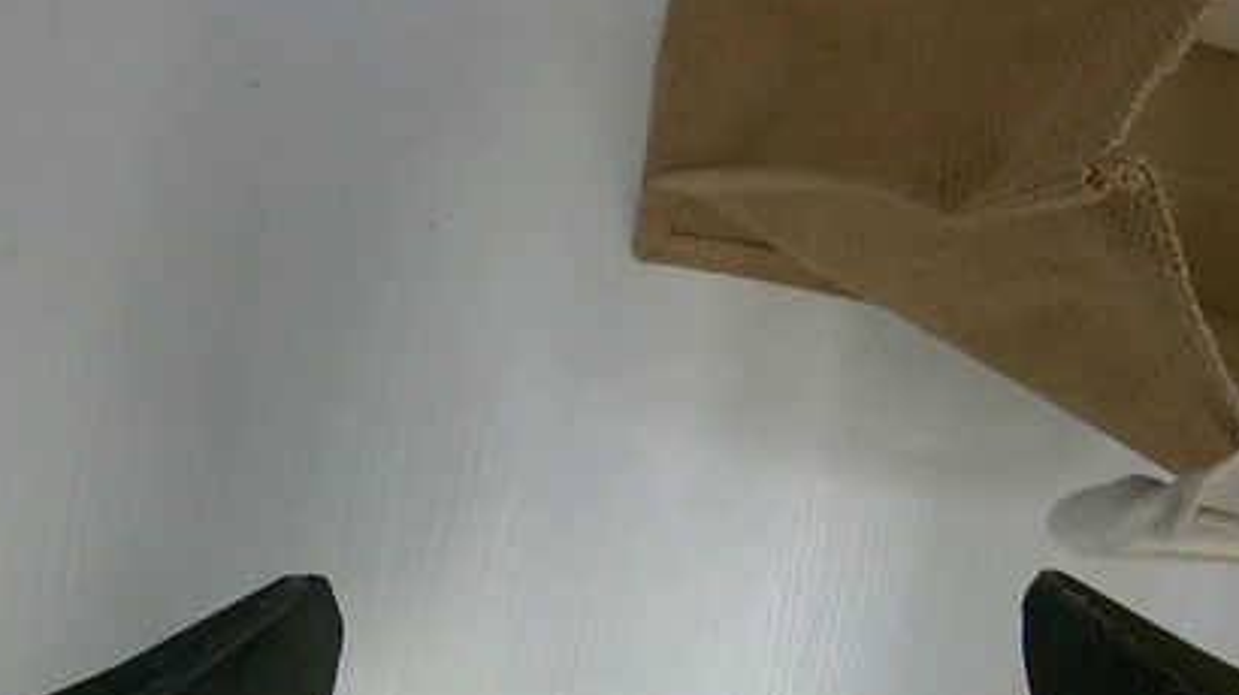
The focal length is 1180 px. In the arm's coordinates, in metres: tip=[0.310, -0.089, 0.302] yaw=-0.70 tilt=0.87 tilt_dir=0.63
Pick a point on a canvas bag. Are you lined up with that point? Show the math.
Canvas bag: pixel (938, 104)
Going straight down, the gripper lands at: (473, 481)
Error right in the image ≈ 0.107 m
Error up in the image ≈ 0.102 m
Image right, in the arm's axes = (cos(yaw), sin(yaw)) = (cos(-0.70), sin(-0.70)) = (0.765, -0.644)
Image up, in the arm's axes = (-sin(yaw), cos(yaw)) = (0.644, 0.765)
Move = error right * image right + error up * image up = 0.107 * (0.765, -0.644) + 0.102 * (0.644, 0.765) = (0.148, 0.009) m
New position = tip + move = (0.310, -0.089) + (0.148, 0.009) = (0.458, -0.080) m
Length of the move = sqrt(0.148^2 + 0.009^2) = 0.148 m
Lined up (within 0.02 m)? 0.148 >= 0.02, so no
